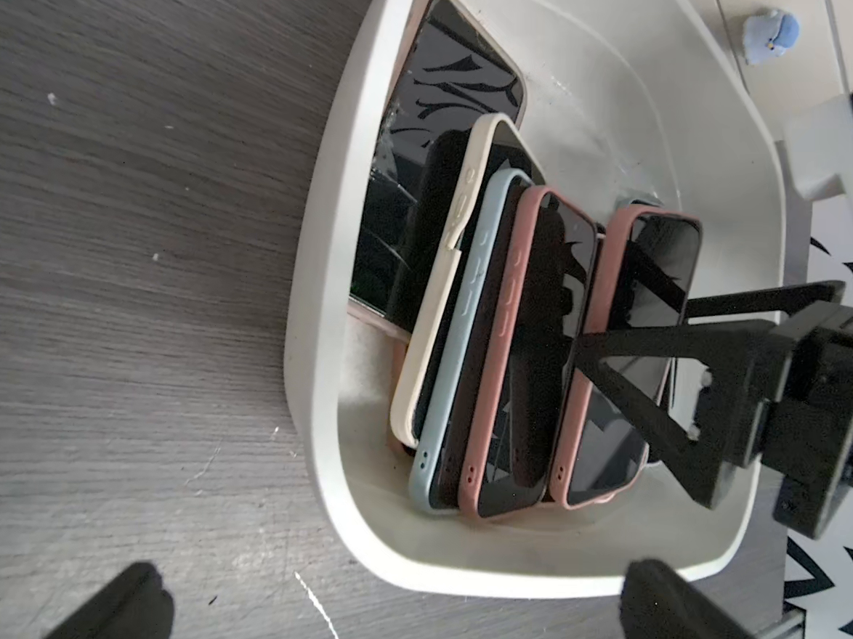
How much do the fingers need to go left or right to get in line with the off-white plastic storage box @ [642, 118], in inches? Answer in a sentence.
Laterally, the off-white plastic storage box @ [642, 118] lies away from the gripper tips by 7.0 inches to the right.
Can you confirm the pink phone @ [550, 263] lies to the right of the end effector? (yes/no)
yes
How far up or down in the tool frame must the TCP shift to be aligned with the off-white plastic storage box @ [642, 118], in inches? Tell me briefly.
You'd move 2.0 inches up.
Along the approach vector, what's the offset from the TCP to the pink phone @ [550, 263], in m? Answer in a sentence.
Along the tool axis, the pink phone @ [550, 263] sits beyond the tool tip by 0.151 metres.
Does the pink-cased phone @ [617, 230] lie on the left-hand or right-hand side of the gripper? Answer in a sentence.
To grasp the pink-cased phone @ [617, 230], the jaws have to slide right.
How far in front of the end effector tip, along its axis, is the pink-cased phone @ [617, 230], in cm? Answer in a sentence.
Counting only the direction the gripper points, the pink-cased phone @ [617, 230] is ahead of the jaw tips by 16.7 centimetres.
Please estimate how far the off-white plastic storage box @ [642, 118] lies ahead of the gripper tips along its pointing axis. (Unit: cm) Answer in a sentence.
Along where the gripper points, the separation between its tips and the off-white plastic storage box @ [642, 118] is 29.4 centimetres.
